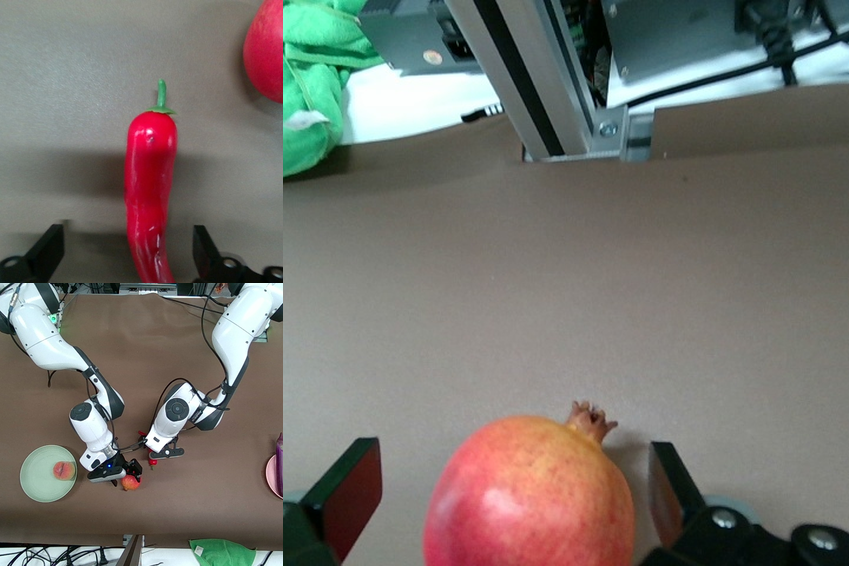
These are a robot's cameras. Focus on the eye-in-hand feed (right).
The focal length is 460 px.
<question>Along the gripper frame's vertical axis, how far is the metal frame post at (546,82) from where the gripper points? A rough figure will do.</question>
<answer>up by 16 cm</answer>
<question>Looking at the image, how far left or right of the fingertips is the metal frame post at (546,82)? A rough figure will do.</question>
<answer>right by 1 cm</answer>
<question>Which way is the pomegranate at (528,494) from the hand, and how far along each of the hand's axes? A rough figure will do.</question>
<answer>right by 0 cm, down by 0 cm, back by 2 cm</answer>
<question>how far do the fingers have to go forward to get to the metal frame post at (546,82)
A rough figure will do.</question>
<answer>roughly 10 cm</answer>
